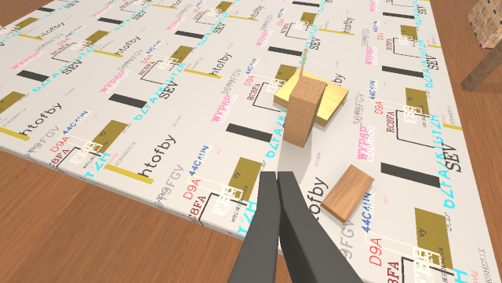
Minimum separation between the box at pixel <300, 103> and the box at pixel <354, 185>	6.7 cm
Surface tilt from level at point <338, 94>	1°
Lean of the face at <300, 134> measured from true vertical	0°
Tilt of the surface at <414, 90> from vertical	90°
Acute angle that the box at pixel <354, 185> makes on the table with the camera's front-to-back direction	45°
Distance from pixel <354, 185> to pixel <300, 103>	12.9 cm
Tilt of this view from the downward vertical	35°
